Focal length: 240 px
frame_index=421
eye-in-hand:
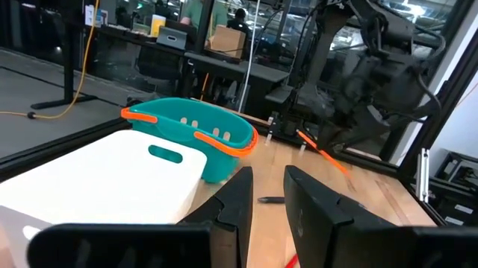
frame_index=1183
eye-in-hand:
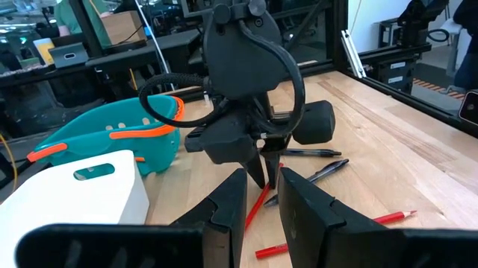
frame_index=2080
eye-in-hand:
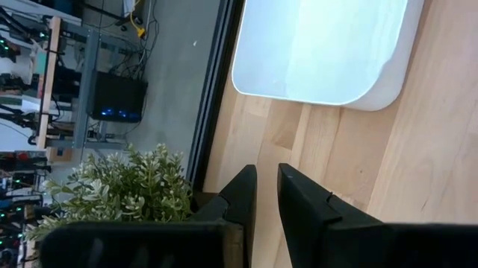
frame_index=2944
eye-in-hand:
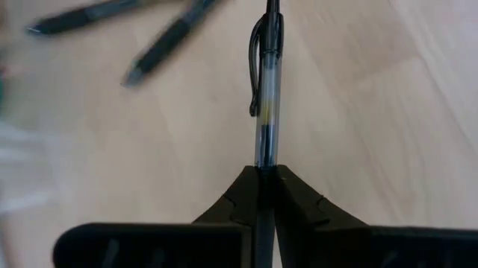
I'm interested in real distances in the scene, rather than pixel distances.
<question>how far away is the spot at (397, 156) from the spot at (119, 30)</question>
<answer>That's roughly 0.2 meters.</answer>
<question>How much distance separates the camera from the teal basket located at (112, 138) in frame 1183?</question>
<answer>Close to 0.3 meters.</answer>
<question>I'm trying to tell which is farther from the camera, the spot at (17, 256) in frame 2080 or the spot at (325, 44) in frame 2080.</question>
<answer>The spot at (17, 256) in frame 2080 lies farther out.</answer>
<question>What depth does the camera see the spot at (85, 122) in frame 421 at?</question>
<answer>2.4 meters from the camera.</answer>
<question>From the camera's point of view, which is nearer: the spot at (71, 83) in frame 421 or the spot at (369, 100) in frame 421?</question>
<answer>Should be the spot at (369, 100) in frame 421.</answer>
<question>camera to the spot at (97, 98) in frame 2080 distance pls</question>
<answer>Roughly 2.4 meters from the viewpoint.</answer>
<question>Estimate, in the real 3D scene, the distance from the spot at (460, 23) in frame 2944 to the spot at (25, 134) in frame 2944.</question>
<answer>Around 0.3 meters, point to point.</answer>
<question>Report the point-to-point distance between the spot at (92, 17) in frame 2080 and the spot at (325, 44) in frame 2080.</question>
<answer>4.1 meters or so.</answer>
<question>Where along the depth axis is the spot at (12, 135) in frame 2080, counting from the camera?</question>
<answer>I'd say 2.6 meters.</answer>
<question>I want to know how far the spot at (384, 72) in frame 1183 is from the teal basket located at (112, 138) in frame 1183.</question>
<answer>Roughly 0.8 meters in a straight line.</answer>
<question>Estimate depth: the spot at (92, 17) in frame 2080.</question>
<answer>Roughly 3.3 meters from the viewpoint.</answer>
